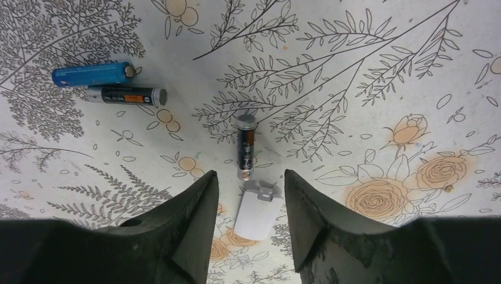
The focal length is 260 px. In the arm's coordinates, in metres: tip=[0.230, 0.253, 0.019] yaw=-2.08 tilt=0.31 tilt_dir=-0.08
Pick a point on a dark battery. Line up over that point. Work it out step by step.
Dark battery: pixel (122, 94)
Going straight down, the gripper lands at: (254, 163)
Gap right in the picture ≈ -0.069 m
Gap up in the picture ≈ 0.045 m
Picture right, in the arm's axes = (cos(yaw), sin(yaw)) = (cos(-2.08), sin(-2.08)) = (-0.487, -0.873)
Picture up, in the arm's axes = (-sin(yaw), cos(yaw)) = (0.873, -0.487)
Move = gap right · picture right + gap up · picture up = -0.069 · (-0.487, -0.873) + 0.045 · (0.873, -0.487) = (0.073, 0.038) m
Goal = tip + move = (0.230, 0.253) + (0.073, 0.038) = (0.303, 0.291) m
Distance to move = √(0.073² + 0.038²) = 0.082 m
Lined up to begin with (within 0.02 m)? 0.082 ≥ 0.02, so no
